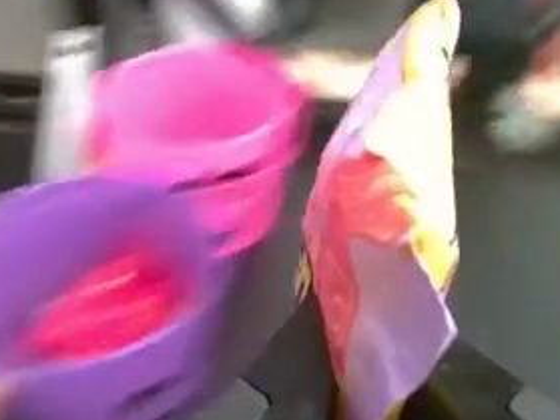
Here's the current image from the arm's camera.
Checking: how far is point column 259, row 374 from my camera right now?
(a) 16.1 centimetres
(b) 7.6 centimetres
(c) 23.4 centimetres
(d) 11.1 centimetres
b
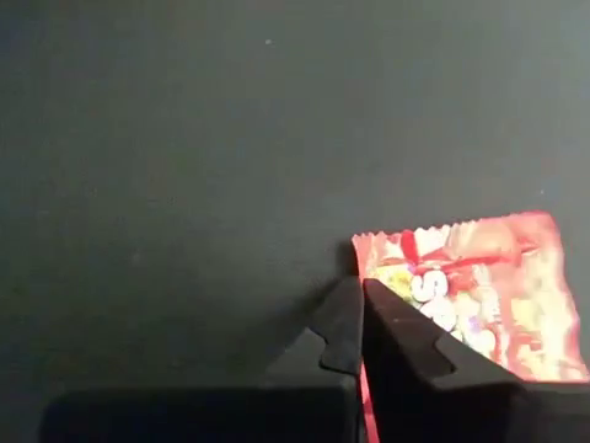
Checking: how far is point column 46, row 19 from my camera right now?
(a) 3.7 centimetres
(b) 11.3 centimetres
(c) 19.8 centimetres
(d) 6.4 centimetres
b
